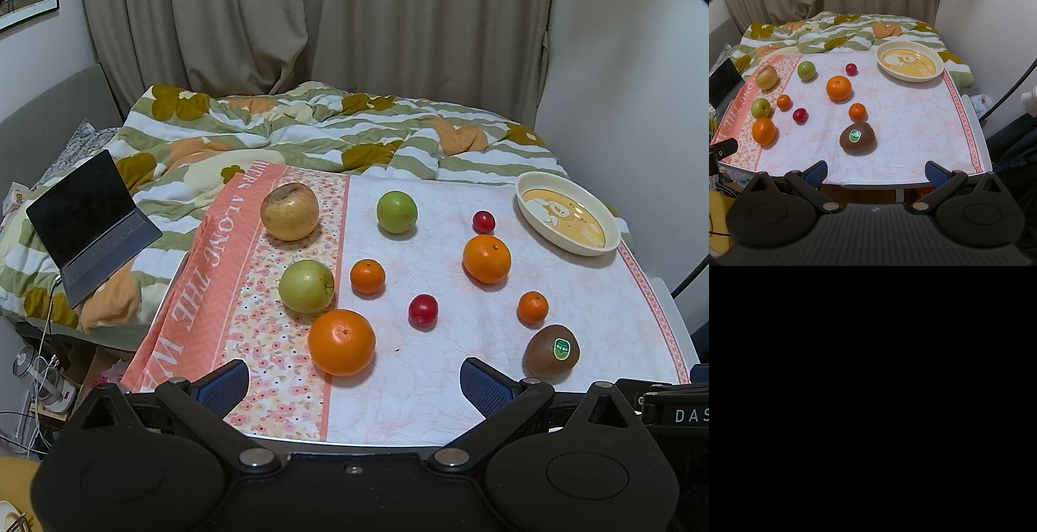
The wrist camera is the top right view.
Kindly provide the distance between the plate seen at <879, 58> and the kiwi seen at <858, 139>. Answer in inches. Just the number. 10.3
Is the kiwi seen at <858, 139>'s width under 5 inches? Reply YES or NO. YES
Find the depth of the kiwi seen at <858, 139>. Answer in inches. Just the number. 10.0
